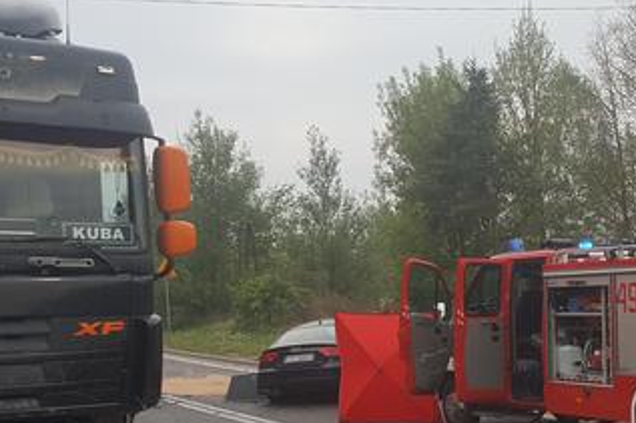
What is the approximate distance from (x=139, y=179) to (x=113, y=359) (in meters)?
1.05

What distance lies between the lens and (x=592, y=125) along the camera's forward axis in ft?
112

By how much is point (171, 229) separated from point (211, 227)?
162ft

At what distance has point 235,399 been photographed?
1899 centimetres

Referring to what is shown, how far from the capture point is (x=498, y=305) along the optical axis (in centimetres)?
1301

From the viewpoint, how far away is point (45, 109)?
5876 mm

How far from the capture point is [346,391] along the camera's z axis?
1449 cm

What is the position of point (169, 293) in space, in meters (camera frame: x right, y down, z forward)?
(-7.71, 4.31, 55.44)

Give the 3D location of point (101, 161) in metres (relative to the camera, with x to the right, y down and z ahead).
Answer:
(-1.21, -0.28, 6.01)

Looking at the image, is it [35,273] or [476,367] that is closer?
[35,273]

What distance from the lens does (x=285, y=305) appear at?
44264mm

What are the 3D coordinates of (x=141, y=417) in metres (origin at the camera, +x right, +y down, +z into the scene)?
(-2.61, 3.06, 15.65)

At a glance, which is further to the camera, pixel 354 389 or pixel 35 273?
pixel 354 389

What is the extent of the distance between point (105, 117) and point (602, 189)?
1104 inches

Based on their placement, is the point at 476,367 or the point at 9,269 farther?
the point at 476,367

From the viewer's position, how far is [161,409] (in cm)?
1733

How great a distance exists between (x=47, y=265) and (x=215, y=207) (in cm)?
4986

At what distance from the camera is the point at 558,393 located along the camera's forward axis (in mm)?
11734

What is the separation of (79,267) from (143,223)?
512mm

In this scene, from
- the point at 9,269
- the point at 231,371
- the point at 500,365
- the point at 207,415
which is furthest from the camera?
the point at 231,371

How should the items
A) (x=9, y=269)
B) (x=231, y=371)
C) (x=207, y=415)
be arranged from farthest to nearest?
(x=231, y=371), (x=207, y=415), (x=9, y=269)

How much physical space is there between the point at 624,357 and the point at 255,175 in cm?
4551

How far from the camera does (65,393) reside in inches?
219
